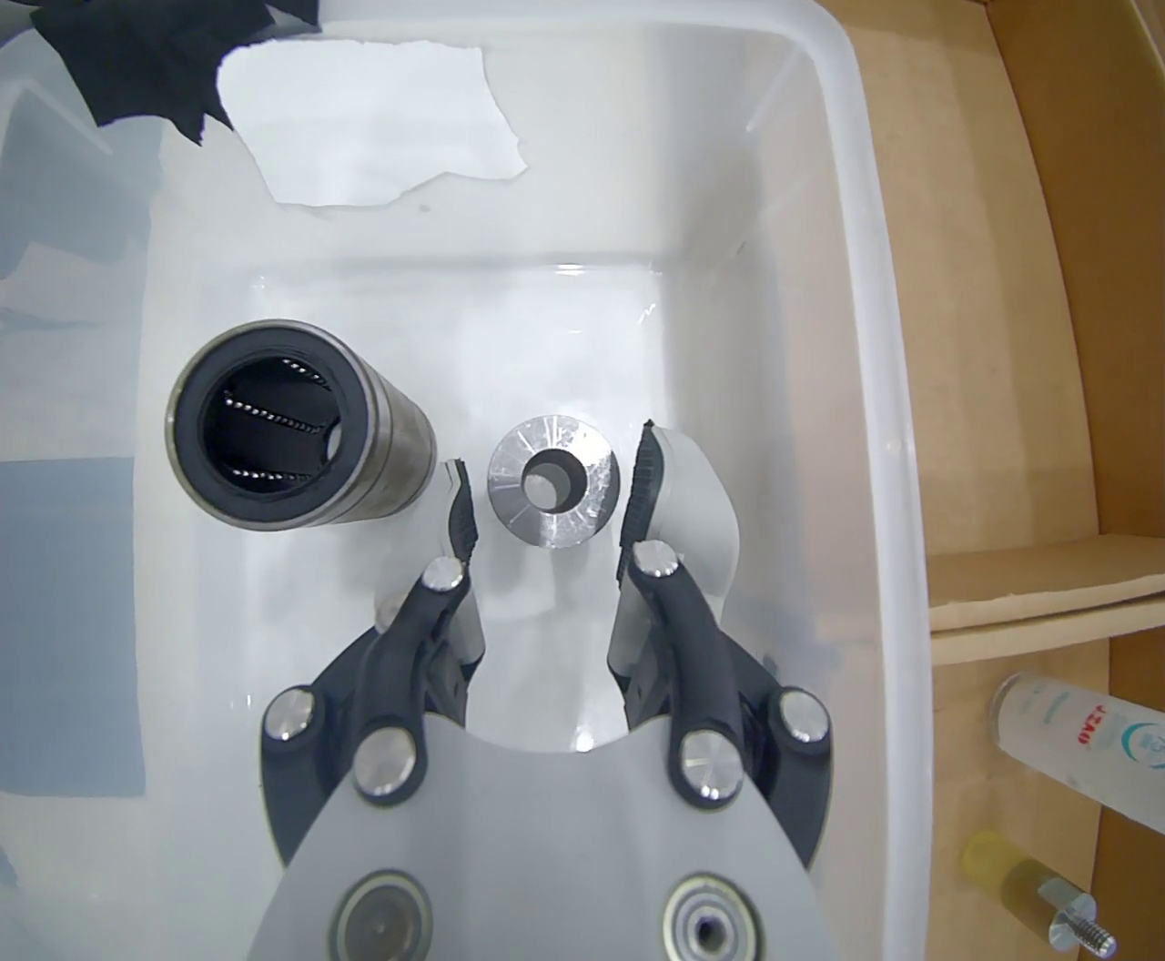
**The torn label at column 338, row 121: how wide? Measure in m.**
0.072 meters.

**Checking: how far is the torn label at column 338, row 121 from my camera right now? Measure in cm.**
11.0 centimeters.

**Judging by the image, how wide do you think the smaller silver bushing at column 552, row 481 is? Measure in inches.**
1.4 inches.

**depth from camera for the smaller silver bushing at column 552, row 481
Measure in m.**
0.123 meters.

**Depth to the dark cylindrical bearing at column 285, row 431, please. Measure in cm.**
13.7 centimeters.

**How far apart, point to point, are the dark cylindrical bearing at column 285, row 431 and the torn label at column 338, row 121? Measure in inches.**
3.6 inches.

